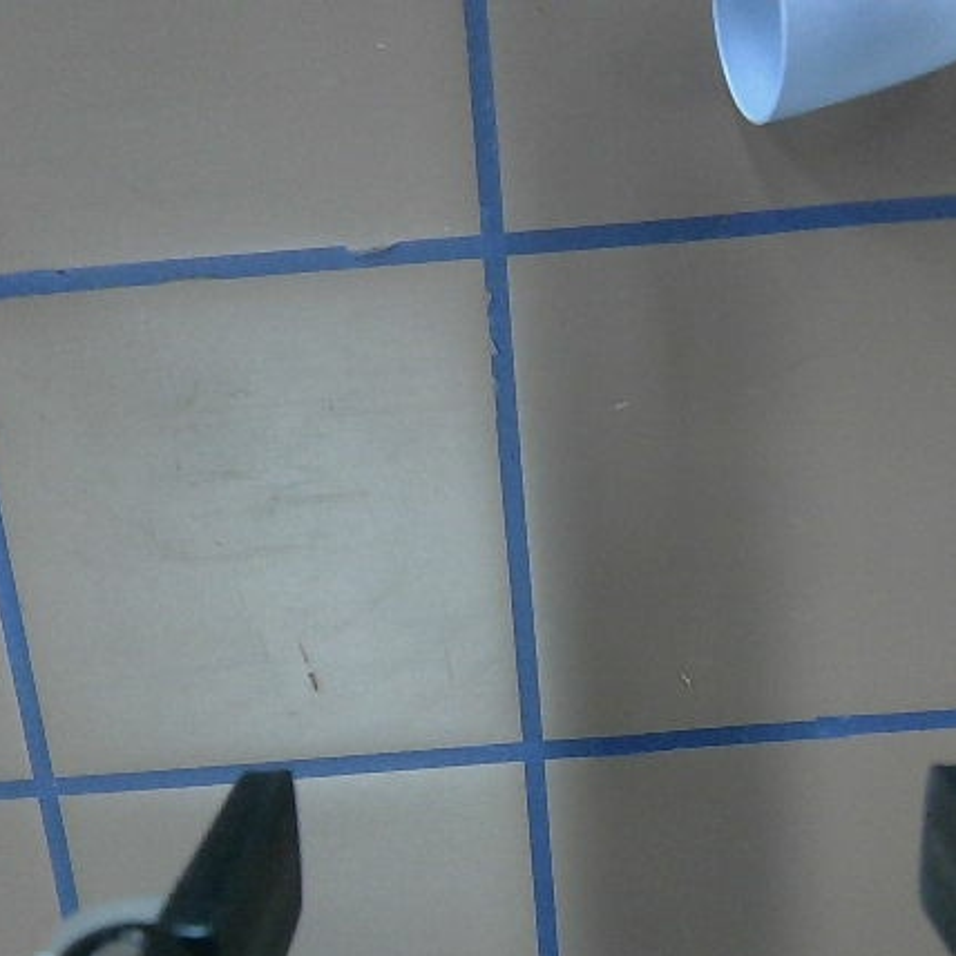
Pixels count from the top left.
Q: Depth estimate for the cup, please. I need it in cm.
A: 36.0
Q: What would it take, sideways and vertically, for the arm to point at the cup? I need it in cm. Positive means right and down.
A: (+7.3, -15.7)
